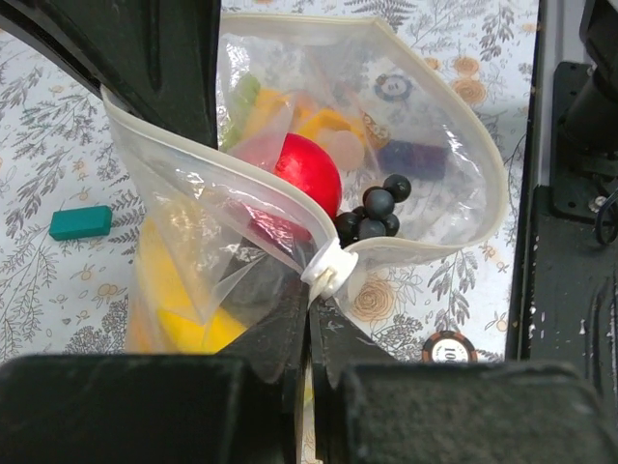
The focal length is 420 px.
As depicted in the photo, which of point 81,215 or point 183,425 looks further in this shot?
point 81,215

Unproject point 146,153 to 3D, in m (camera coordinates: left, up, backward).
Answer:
(0.056, 0.027, -0.142)

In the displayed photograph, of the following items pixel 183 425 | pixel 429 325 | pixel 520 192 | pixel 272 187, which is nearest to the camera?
pixel 183 425

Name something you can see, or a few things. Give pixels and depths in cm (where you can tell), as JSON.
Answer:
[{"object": "green vegetable", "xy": [242, 97]}, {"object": "zipper", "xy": [330, 268], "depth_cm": 12.7}]

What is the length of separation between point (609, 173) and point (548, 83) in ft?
0.43

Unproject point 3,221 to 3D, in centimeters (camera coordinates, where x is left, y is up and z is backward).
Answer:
(29.3, 1.0, -39.7)

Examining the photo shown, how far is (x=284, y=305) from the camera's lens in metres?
0.11

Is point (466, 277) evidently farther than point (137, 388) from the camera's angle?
Yes

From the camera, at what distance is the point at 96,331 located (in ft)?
1.10

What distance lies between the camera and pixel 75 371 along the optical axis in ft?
0.11

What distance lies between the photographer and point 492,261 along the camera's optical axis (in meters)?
0.34

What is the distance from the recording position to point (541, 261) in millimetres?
339

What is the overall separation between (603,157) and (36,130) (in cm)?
57.5

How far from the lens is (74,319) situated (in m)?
0.34

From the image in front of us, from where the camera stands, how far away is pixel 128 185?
0.41 m

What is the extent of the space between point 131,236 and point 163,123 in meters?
0.26

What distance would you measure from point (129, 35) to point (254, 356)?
0.11 metres

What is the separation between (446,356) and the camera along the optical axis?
30.7cm
